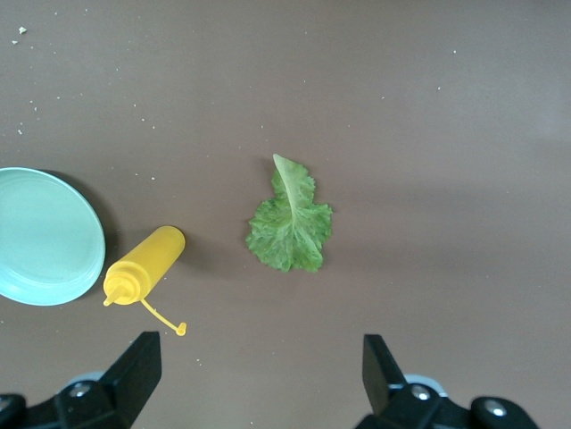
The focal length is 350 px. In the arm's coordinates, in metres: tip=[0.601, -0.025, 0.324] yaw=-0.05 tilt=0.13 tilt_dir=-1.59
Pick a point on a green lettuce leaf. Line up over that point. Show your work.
Green lettuce leaf: pixel (290, 225)
Where the gripper would land: (276, 203)
Error right in the image ≈ 0.018 m
Error up in the image ≈ -0.029 m
Image right, in the arm's axes = (cos(yaw), sin(yaw)) = (cos(-0.05), sin(-0.05)) = (0.999, -0.050)
Image up, in the arm's axes = (-sin(yaw), cos(yaw)) = (0.050, 0.999)
Move = error right × image right + error up × image up = 0.018 × (0.999, -0.050) + (-0.029) × (0.050, 0.999) = (0.017, -0.030) m
Goal = tip + move = (0.601, -0.025) + (0.017, -0.030) = (0.618, -0.055) m
Distance to move = √(0.017² + (-0.030)²) = 0.034 m
Lined up before moving (within 0.02 m)? 0.034 ≥ 0.02, so no
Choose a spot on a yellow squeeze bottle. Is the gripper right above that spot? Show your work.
Yellow squeeze bottle: pixel (131, 277)
Where the gripper would land: (276, 203)
Error right in the image ≈ -0.146 m
Error up in the image ≈ -0.045 m
Image right, in the arm's axes = (cos(yaw), sin(yaw)) = (cos(-0.05), sin(-0.05)) = (0.999, -0.050)
Image up, in the arm's axes = (-sin(yaw), cos(yaw)) = (0.050, 0.999)
Move = error right × image right + error up × image up = -0.146 × (0.999, -0.050) + (-0.045) × (0.050, 0.999) = (-0.148, -0.038) m
Goal = tip + move = (0.601, -0.025) + (-0.148, -0.038) = (0.453, -0.063) m
Distance to move = √((-0.148)² + (-0.038)²) = 0.153 m
Lined up (within 0.02 m)? 0.153 ≥ 0.02, so no
